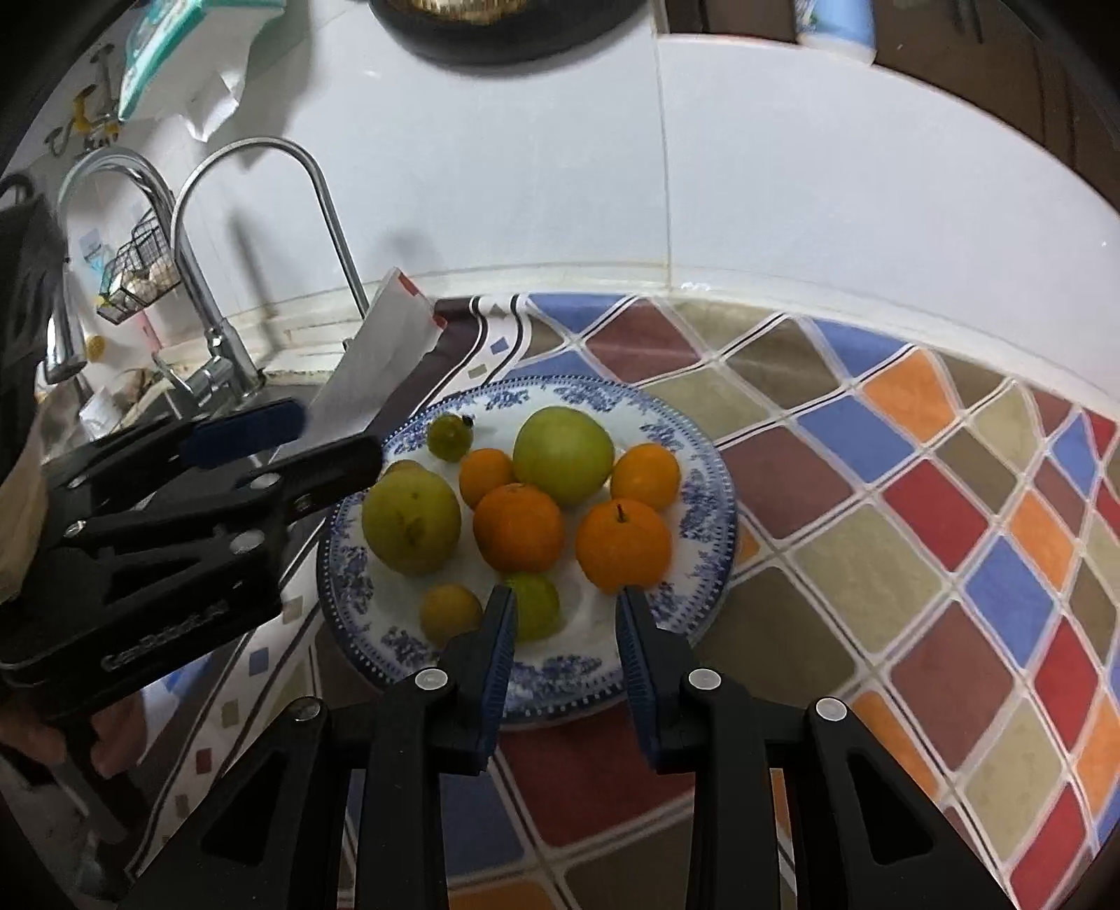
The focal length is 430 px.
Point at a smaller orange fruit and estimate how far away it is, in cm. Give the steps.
Position in the image: (645, 477)
Opposite edges: (614, 465), (679, 484)
Size in pixels = √((679 − 614)² + (484 − 465)²) = 68 px
Physical size ≈ 3.3 cm
Distance = focal length × physical size ÷ size in pixels = 430 × 3.3 ÷ 68 = 20.9 cm
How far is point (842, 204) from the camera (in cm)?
20.9
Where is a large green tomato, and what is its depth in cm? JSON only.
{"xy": [563, 455], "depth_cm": 19.5}
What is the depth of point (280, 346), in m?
0.475
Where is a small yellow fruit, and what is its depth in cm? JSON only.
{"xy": [449, 610], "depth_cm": 16.7}
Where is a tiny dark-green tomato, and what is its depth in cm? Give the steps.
Position in the image: (449, 438)
Opposite edges: (445, 461), (453, 414)
Size in pixels = √((453 − 445)² + (461 − 414)²) = 48 px
Physical size ≈ 2.8 cm
Distance = focal length × physical size ÷ size in pixels = 430 × 2.8 ÷ 48 = 25.1 cm
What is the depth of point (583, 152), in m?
0.247
